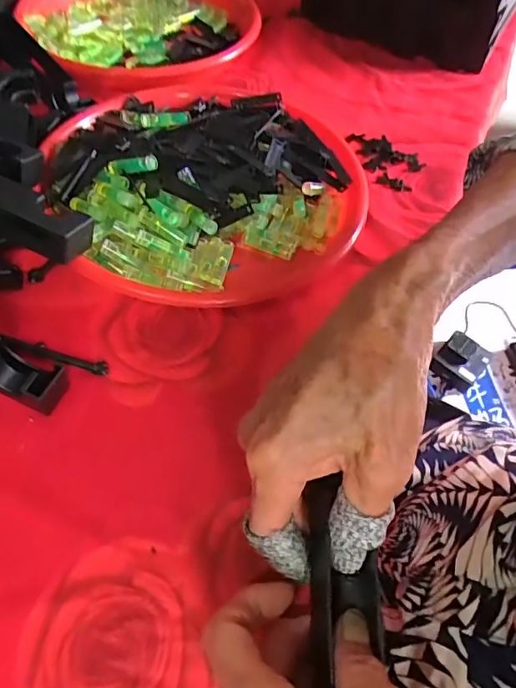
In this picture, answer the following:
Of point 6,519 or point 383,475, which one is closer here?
point 383,475

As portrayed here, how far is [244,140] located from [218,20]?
274mm

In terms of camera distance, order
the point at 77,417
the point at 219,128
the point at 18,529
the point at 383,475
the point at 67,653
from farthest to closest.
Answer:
the point at 219,128 → the point at 77,417 → the point at 18,529 → the point at 67,653 → the point at 383,475

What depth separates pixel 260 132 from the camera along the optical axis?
398 millimetres

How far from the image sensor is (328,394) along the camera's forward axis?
0.640ft

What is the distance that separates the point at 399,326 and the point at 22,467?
0.22 m

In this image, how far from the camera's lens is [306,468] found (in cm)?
19.9

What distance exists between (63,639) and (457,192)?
1.410 feet

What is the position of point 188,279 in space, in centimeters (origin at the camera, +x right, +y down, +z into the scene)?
(-4.8, -4.5, 34.6)

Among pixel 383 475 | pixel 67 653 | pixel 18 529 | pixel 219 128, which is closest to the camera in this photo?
pixel 383 475

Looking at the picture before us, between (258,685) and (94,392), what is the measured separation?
7.46 inches

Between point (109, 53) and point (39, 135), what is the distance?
0.15 meters

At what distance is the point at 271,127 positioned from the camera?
41.3cm

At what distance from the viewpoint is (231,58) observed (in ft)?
1.70

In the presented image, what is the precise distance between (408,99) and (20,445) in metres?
0.48

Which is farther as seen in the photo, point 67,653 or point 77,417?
point 77,417

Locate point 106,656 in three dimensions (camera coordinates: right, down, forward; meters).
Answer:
(-0.072, 0.148, 0.237)

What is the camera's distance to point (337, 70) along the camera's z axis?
530mm

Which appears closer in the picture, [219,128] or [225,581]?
[225,581]

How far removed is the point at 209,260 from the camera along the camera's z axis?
0.36m

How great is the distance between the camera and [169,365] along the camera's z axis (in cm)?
32.5

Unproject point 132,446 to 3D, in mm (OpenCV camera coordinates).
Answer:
(-74, 60, 295)

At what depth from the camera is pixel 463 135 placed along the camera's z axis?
48.7 cm
